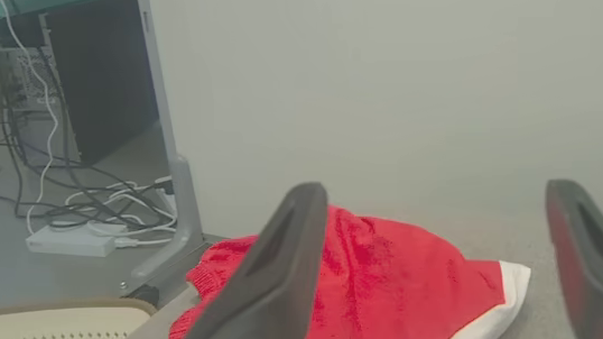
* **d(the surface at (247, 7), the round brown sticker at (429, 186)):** Not in view
